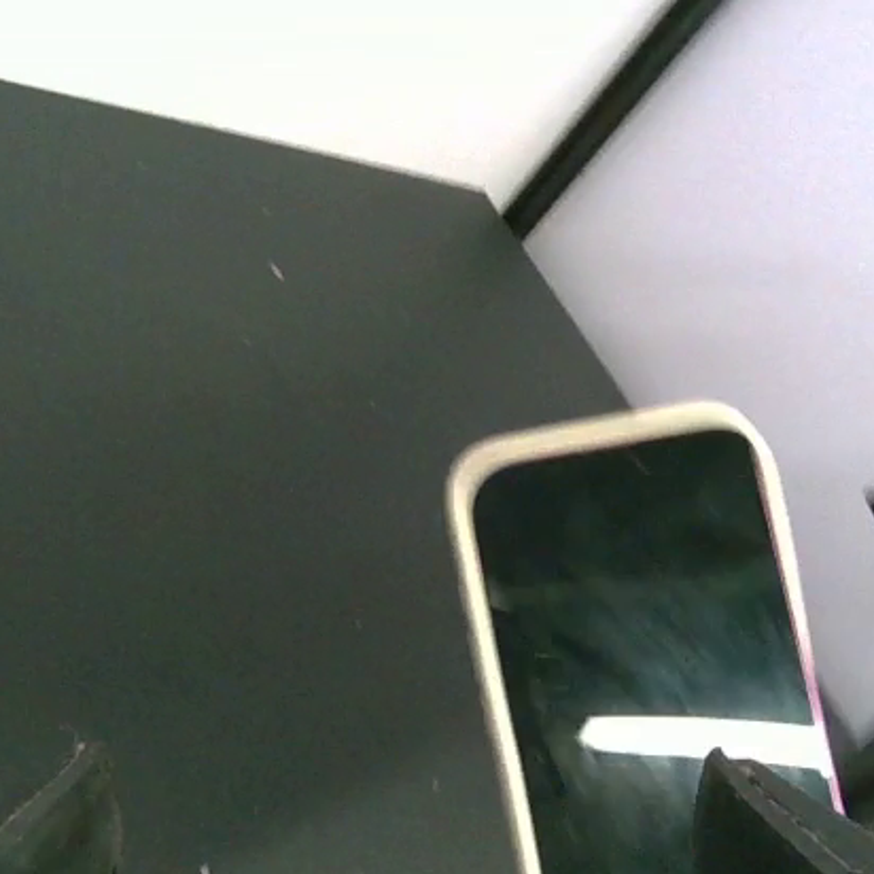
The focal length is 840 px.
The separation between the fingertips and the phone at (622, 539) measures 106 mm.
